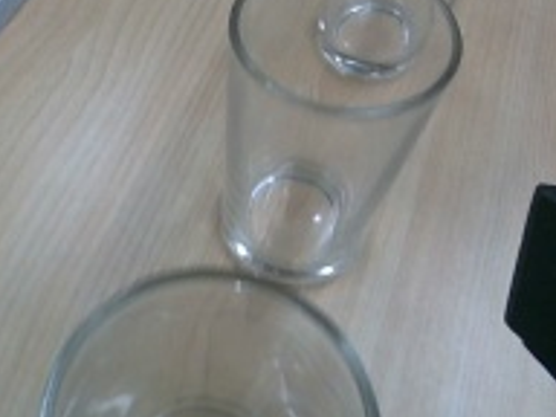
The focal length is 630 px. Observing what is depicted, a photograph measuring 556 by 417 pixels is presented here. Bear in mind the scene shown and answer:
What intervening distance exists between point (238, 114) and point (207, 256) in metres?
0.090

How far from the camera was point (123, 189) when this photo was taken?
0.879 feet

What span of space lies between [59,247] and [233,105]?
0.366 feet

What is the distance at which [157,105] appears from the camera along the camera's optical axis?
0.295 m

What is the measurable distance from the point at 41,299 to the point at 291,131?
0.129m

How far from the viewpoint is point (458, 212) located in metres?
0.284

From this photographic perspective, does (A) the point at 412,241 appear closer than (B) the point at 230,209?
No

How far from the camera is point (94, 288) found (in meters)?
0.243

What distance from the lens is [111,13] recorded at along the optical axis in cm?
32.4

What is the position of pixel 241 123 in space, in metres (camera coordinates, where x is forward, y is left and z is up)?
(0.184, 0.011, 0.025)

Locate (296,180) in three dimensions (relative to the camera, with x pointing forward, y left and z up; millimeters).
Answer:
(189, -5, 8)

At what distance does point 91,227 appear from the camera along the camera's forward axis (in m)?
0.256

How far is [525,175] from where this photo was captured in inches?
11.75

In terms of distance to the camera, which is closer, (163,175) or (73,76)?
(163,175)

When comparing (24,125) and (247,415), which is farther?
(24,125)

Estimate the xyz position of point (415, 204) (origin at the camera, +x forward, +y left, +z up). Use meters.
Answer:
(0.283, -0.057, 0.002)

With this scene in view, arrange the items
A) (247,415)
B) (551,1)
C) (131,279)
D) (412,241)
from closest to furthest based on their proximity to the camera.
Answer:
(247,415), (131,279), (412,241), (551,1)

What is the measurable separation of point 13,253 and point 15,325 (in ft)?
0.104

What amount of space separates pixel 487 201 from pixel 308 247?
103 millimetres

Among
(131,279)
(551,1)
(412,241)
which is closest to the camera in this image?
(131,279)

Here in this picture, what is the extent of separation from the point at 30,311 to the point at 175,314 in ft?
0.320

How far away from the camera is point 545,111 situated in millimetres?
320

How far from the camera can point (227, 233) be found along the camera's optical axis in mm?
248
